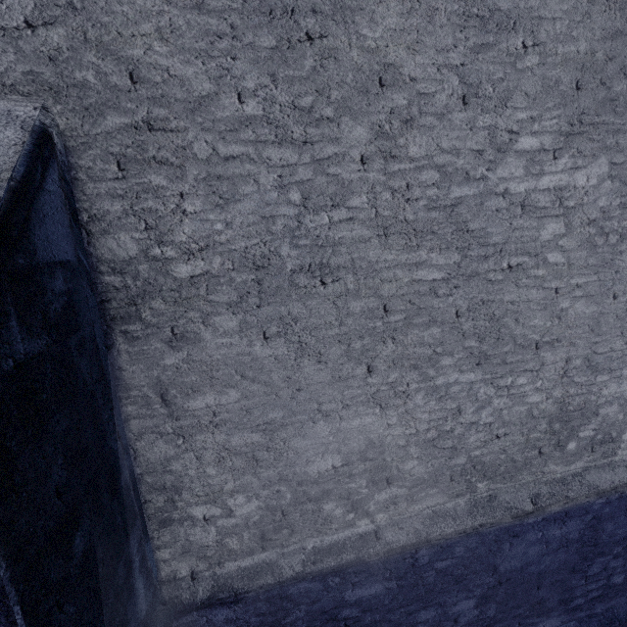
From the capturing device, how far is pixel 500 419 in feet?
9.77

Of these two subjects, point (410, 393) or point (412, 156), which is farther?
point (410, 393)

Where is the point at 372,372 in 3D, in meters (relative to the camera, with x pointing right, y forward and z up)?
(0.50, 2.63, -0.50)

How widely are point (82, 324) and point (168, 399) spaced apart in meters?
0.79

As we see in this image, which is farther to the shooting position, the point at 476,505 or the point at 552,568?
the point at 552,568

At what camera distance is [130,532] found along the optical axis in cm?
226

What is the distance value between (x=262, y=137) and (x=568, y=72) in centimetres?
243

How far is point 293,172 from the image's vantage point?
2201mm

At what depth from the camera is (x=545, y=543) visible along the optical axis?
126 inches

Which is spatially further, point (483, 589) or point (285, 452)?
point (483, 589)

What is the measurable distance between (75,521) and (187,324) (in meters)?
1.24

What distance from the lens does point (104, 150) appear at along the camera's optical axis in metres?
1.97

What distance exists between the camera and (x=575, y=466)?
3.29 metres

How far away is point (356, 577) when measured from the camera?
2816mm

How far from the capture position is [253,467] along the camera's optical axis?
103 inches

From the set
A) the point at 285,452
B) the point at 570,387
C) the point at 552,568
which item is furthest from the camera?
the point at 552,568

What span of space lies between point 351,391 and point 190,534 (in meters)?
1.80

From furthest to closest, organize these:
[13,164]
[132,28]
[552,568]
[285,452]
[552,568], [285,452], [132,28], [13,164]

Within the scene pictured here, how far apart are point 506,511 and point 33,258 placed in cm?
423

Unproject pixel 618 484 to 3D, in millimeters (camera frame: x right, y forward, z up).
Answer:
(3171, 3258, -1777)

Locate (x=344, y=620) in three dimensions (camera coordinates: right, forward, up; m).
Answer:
(0.29, 2.91, -2.85)

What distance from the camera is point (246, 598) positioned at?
2.64 m

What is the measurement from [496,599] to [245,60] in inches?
208
